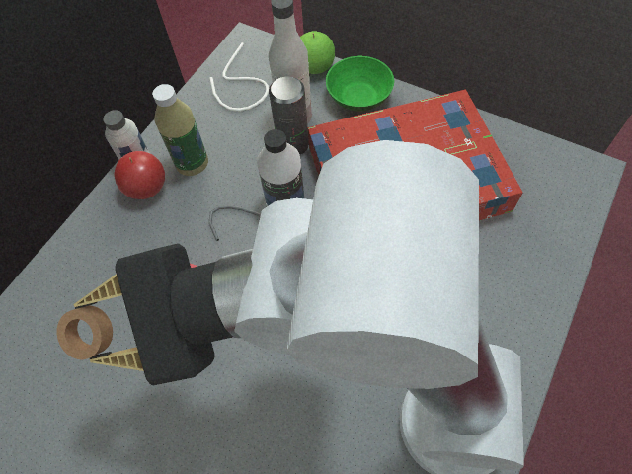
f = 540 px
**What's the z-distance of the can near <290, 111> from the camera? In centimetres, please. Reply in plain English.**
Around 78.7 centimetres.

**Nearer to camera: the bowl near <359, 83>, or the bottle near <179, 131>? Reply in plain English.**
The bottle is closer to the camera.

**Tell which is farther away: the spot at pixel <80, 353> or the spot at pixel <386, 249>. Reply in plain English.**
The more distant is the spot at pixel <80, 353>.

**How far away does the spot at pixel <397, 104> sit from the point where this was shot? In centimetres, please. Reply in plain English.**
Roughly 93.3 centimetres from the viewpoint.

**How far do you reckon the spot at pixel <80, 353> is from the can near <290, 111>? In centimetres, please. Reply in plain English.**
Roughly 44.0 centimetres in a straight line.

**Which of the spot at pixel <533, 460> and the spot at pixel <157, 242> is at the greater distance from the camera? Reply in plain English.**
the spot at pixel <533, 460>

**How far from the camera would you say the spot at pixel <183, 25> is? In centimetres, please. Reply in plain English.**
It's roughly 207.4 centimetres from the lens.

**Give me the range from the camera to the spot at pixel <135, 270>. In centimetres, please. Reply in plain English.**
Roughly 49.0 centimetres.

